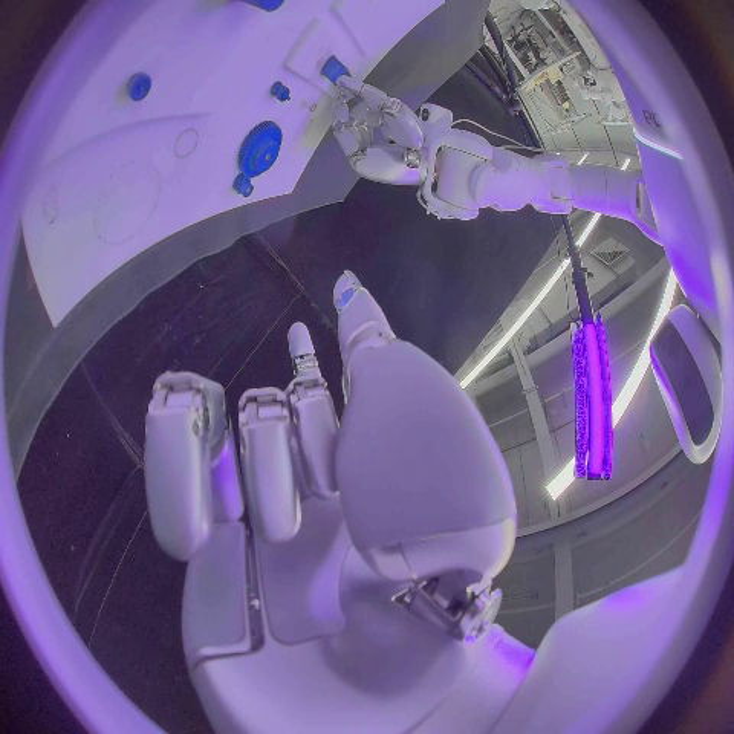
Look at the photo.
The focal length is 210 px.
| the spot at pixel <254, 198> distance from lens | 254 millimetres |
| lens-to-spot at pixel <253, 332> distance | 755 millimetres |
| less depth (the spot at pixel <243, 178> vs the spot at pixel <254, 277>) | The spot at pixel <243, 178> |
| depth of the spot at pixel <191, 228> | 180 millimetres |
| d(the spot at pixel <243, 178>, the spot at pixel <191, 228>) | 80 millimetres |
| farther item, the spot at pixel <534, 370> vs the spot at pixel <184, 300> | The spot at pixel <534, 370> |
